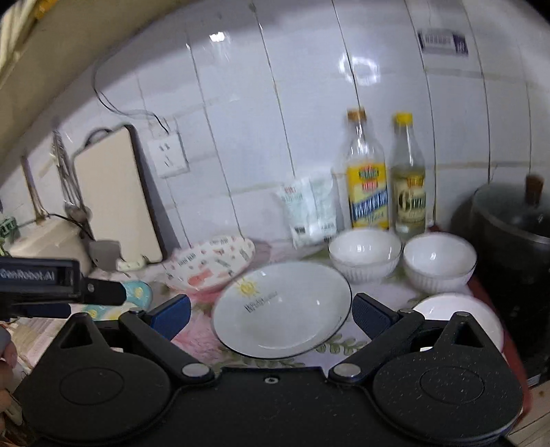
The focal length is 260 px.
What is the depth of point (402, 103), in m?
0.39
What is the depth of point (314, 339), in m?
0.31
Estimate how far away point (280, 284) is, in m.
0.43
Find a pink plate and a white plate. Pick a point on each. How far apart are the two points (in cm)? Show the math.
Pink plate: pixel (209, 263), depth ~ 54.7 cm
White plate: pixel (282, 307), depth ~ 38.3 cm
Offset across the image ~ 16.0 cm
Depth offset = 54.7 - 38.3 = 16.4 cm
Straight-line distance = sqrt(offset across the image**2 + depth offset**2) = sqrt(16.0**2 + 16.4**2) = 22.9 cm
